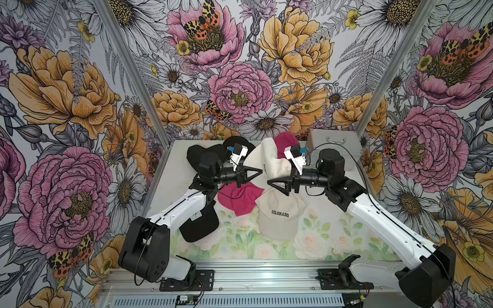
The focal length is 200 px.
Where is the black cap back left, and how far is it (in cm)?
(193, 153), 112.3 cm
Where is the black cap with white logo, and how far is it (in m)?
(202, 223), 0.886 m
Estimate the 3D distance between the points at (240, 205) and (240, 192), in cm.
6.2
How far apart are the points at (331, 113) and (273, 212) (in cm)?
66.7
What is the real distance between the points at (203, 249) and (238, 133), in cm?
68.8
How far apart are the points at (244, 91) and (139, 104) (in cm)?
53.5
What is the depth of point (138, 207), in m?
0.975
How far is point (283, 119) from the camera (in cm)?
113.9
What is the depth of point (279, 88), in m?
0.995
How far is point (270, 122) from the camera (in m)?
1.166
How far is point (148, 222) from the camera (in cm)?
46.1
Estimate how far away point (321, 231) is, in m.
0.882
